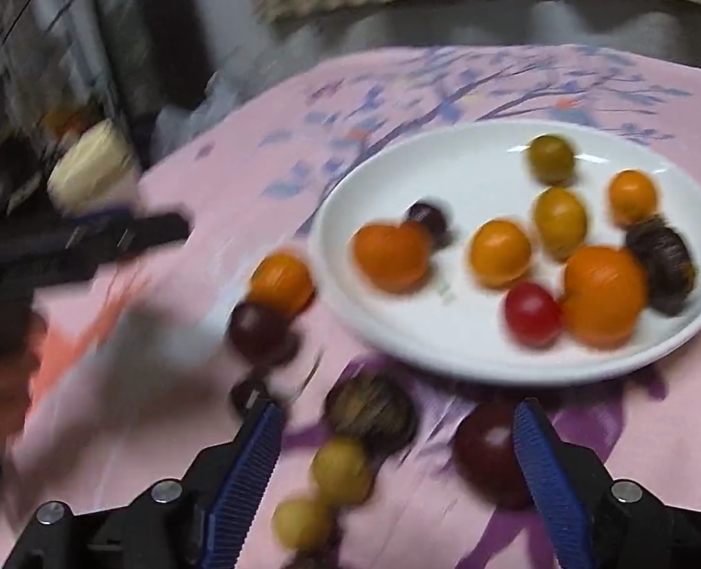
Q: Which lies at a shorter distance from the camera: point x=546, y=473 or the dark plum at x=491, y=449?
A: Point x=546, y=473.
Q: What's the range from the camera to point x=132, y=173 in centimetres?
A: Approximately 36.5 cm.
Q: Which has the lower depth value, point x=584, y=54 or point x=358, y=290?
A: Point x=358, y=290.
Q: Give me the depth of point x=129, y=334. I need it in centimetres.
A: Approximately 29.6 cm.
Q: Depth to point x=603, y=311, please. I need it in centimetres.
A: Approximately 16.4 cm.
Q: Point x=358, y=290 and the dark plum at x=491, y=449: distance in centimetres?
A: Approximately 12.7 cm.
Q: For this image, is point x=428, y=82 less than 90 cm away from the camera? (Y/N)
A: Y.
